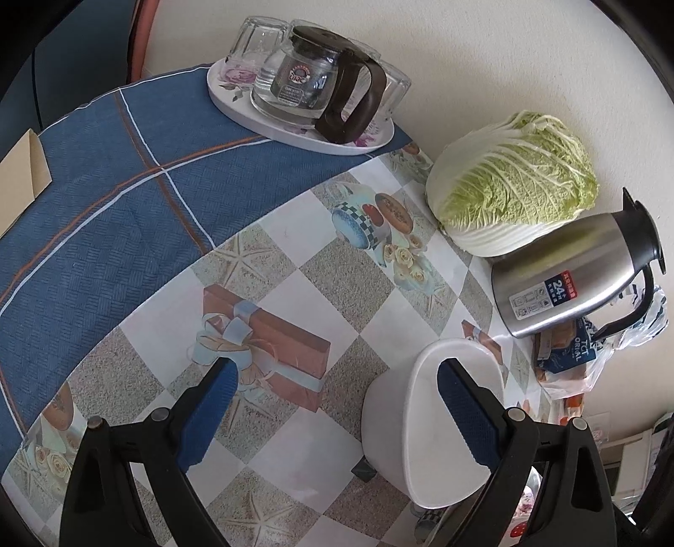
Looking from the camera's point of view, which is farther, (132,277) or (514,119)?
(514,119)

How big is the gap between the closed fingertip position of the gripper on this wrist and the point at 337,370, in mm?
47

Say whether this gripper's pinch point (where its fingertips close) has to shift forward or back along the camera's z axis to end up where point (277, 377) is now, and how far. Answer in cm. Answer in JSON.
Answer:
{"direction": "forward", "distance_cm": 2.1}

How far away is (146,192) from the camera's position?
14.6cm

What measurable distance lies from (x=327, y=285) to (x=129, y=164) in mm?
199

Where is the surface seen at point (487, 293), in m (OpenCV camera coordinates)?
(0.202, 0.006, 0.304)

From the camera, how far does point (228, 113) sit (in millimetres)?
205

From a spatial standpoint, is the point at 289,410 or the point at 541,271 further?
the point at 541,271

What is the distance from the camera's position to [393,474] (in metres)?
0.11

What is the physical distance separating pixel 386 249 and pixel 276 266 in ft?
0.35

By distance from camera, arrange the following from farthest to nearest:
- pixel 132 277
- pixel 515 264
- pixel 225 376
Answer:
pixel 515 264
pixel 132 277
pixel 225 376

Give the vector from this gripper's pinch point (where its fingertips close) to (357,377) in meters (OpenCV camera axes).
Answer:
(0.015, 0.028, 0.046)

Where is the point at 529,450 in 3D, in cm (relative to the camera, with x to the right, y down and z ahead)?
(5.3, 4.4, 4.5)

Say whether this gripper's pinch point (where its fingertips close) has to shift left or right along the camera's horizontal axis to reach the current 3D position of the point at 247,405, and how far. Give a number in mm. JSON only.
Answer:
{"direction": "left", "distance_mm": 52}

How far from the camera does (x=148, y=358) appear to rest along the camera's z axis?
11.8cm

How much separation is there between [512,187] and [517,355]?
24.0 centimetres

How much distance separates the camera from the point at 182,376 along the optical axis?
12.5 centimetres

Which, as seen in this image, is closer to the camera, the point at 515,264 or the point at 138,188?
the point at 138,188

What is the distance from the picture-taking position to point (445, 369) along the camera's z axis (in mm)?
101

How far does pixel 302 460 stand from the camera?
13.8 centimetres

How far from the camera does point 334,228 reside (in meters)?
0.21

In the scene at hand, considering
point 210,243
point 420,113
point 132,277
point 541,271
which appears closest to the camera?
point 132,277

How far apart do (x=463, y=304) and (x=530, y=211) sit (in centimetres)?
12.6

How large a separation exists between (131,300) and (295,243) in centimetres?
12.4

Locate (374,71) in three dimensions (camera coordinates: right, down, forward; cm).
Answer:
(3.5, -20.0, 17.3)

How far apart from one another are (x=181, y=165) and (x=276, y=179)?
0.278 ft

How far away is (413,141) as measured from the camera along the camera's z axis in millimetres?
361
